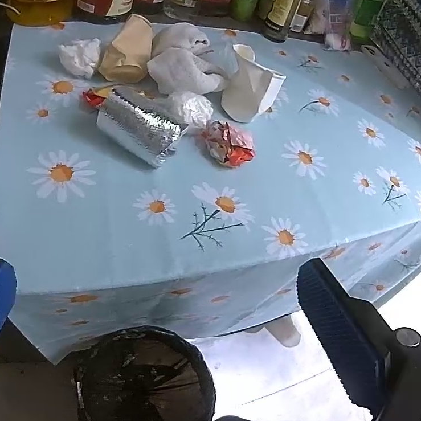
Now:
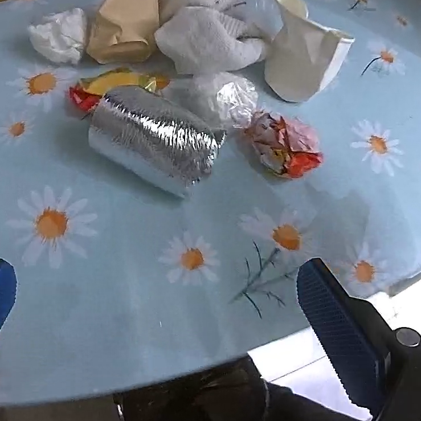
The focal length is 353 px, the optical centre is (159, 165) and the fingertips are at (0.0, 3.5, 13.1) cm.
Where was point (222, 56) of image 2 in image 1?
[190, 81]
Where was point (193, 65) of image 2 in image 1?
[170, 86]
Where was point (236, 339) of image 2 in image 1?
[184, 264]
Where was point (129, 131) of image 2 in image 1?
[125, 113]
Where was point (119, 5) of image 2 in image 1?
[125, 41]
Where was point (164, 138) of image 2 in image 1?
[146, 119]
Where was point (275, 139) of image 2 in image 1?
[221, 137]
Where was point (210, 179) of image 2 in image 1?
[174, 158]
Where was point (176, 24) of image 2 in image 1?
[162, 57]
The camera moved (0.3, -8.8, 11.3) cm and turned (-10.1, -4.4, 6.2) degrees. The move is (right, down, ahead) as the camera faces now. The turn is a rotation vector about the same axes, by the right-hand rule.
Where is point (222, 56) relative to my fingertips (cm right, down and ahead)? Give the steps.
In image 1: (190, 81)
Lens distortion: small
Corrected for the turn = (190, 81) rotated by (10.1, 4.4, -6.2) degrees = (207, 6)
Parallax in y = 6 − 56 = -50 px
Pixels from centre = 6 − 165 = -159 px
Depth = (focal length × move down − pixels from centre × move ahead) / parallax = (353 × (-8.8) − (-159) × 11.3) / (-50) = (-3106.4 − (-1796.7)) / (-50) = -1309.7 / (-50) = 26.2 cm
Right of the camera ≈ 4.9 cm
Down from the camera ≈ -8.5 cm
From the fingertips = (right, down, depth) − fingertips = (4.9, -8.5, 26.2) − (0.0, 3.5, 13.1) = (4.9, -12.0, 13.1) cm
Between the fingers? no
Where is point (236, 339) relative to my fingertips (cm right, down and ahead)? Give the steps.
In image 1: (184, 264)
Lens distortion: too large to triangulate
Depth ≈ 21.6 cm
Right of the camera ≈ 5.3 cm
Down from the camera ≈ 11.9 cm
From the fingertips = (right, down, depth) − fingertips = (5.3, 11.9, 21.6) − (0.0, 3.5, 13.1) = (5.3, 8.4, 8.5) cm
Between the fingers? no
